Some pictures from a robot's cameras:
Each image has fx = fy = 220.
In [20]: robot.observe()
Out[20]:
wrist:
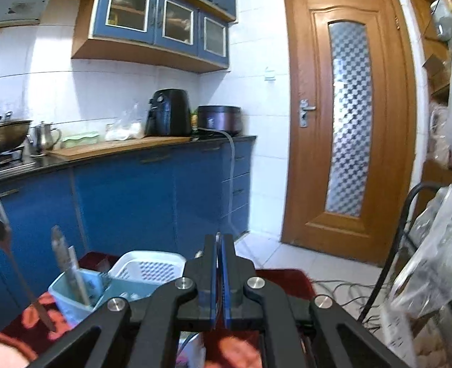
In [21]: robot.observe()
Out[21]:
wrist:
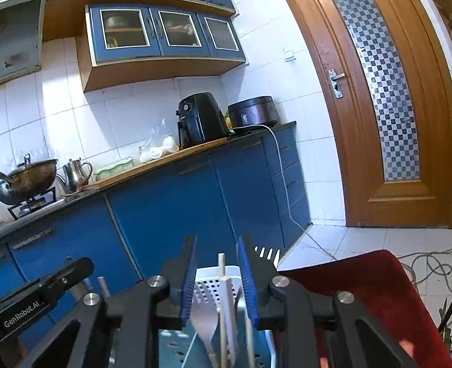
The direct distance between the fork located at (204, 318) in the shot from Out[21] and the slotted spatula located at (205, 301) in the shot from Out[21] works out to 0.017 metres.
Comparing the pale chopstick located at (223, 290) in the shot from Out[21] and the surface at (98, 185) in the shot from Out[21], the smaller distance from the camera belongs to the pale chopstick located at (223, 290) in the shot from Out[21].
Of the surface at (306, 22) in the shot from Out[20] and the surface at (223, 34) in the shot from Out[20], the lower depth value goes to the surface at (306, 22) in the shot from Out[20].
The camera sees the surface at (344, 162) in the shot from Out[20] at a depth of 1.247 metres.
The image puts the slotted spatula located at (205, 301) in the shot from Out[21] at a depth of 0.155 metres.
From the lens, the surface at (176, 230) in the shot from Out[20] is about 1.085 metres away.
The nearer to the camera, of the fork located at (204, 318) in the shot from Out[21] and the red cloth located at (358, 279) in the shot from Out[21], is the fork.
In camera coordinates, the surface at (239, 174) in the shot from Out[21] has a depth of 1.049 metres.
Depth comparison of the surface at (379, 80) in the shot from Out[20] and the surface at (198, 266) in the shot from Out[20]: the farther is the surface at (379, 80) in the shot from Out[20].
